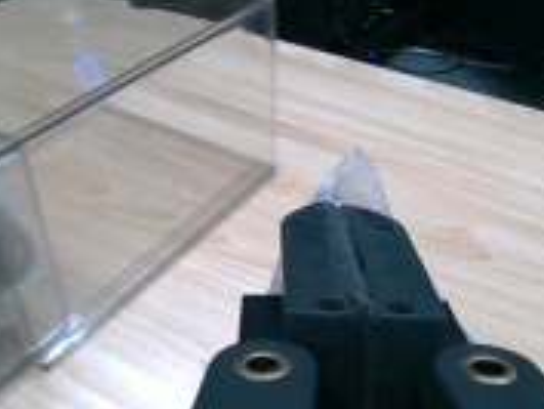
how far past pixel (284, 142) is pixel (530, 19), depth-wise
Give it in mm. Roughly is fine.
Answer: 1174 mm
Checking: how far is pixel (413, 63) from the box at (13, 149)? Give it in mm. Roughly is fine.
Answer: 1844 mm
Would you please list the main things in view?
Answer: Dark gripper, translucent pointed item, clear container, wood-grain surface.
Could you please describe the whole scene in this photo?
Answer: A dark gripper with its jaws together points across a light wood-grain surface, with a translucent, pointed piece of material showing at its tip. To the left is a clear, see-through container with straight edges. The background beyond the surface is dark.
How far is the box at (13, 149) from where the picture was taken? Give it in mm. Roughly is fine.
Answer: 237 mm
